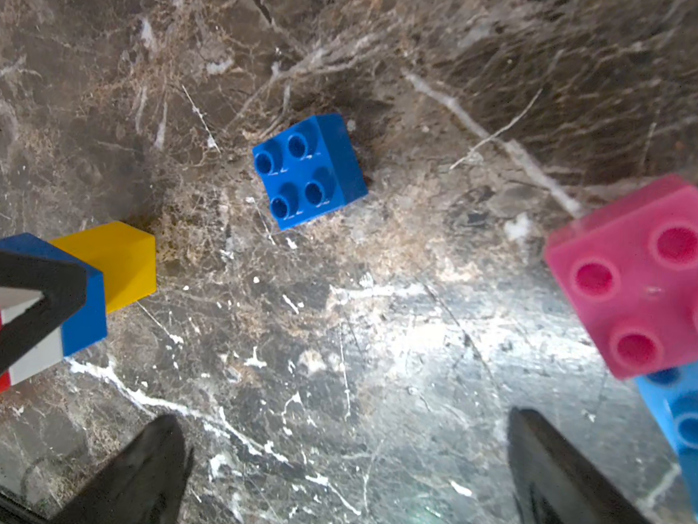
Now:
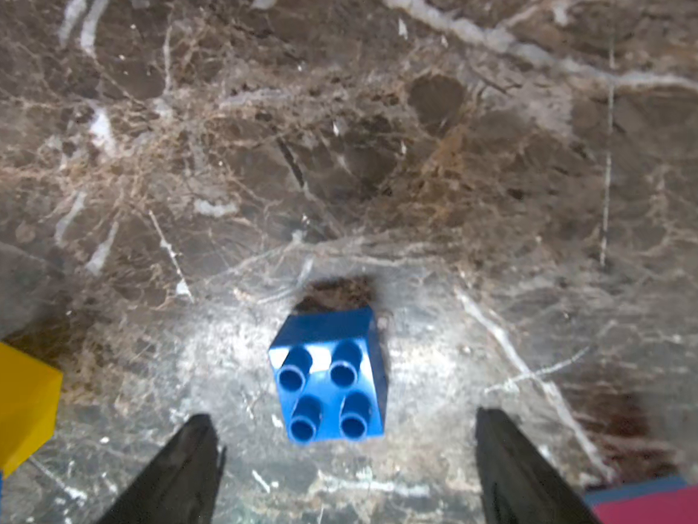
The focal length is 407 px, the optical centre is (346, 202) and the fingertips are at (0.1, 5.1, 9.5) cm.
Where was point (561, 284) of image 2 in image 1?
[496, 30]
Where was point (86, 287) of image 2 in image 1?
[157, 162]
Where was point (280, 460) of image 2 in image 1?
[301, 280]
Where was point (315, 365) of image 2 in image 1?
[281, 149]
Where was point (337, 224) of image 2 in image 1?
[300, 46]
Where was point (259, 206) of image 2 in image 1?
[246, 52]
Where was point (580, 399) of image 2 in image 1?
[547, 150]
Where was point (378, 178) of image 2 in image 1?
out of view
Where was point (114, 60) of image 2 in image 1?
out of view
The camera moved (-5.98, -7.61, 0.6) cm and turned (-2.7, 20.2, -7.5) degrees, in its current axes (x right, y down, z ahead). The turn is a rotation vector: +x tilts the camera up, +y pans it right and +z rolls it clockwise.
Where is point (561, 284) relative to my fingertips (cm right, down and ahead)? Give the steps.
Match in image 1: (496, 30)
Lens distortion: small
With the camera's turn undone = (496, 30) rotated by (2.7, -20.2, 7.5) degrees = (369, 31)
Parallax in y = 31 - 284 = -253 px
Pixels from centre = 31 - 202 = -171 px
Depth = (focal length × move down - pixels from centre × move ahead) / parallax = (407 × (-7.61) - (-171) × 0.6) / (-253) = (-3097.27 - (-102.6)) / (-253) = -2994.67 / (-253) = 11.8 cm
Right of the camera ≈ 6.2 cm
Down from the camera ≈ 2.2 cm
From the fingertips = (right, down, depth) - fingertips = (6.2, 2.2, 11.8) - (0.1, 5.1, 9.5) = (6.1, -2.9, 2.3) cm
Between the fingers? no
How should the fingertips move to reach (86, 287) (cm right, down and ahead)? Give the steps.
Match in image 1: (157, 162)
Lens distortion: small
With the camera's turn undone = (157, 162) rotated by (2.7, -20.2, 7.5) degrees = (-53, 85)
Parallax in y = 85 - 287 = -202 px
Pixels from centre = 85 - 202 = -117 px
Depth = (focal length × move down - pixels from centre × move ahead) / parallax = (407 × (-7.61) - (-117) × 0.6) / (-202) = (-3097.27 - (-70.2)) / (-202) = -3027.07 / (-202) = 15.0 cm
Right of the camera ≈ -9.6 cm
Down from the camera ≈ 2.9 cm
From the fingertips = (right, down, depth) - fingertips = (-9.6, 2.9, 15.0) - (0.1, 5.1, 9.5) = (-9.7, -2.2, 5.5) cm
Between the fingers? no
